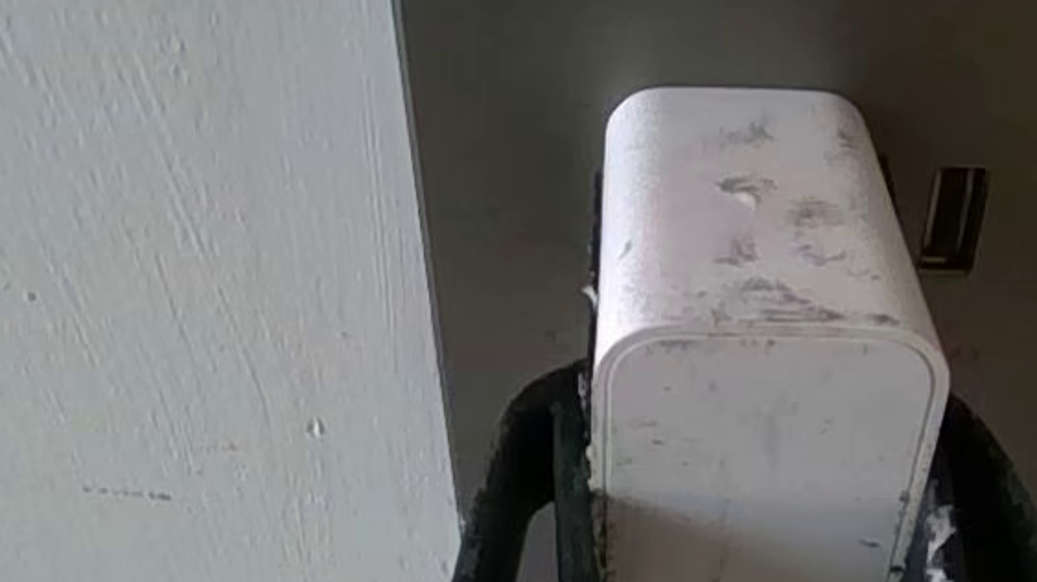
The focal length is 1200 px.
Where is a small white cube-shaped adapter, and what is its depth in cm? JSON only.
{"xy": [767, 356], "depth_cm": 10.1}
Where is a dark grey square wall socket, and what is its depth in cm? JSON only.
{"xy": [1028, 65], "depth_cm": 13.4}
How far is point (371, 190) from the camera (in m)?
0.155
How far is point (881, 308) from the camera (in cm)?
10.2
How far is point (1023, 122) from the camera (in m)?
0.138
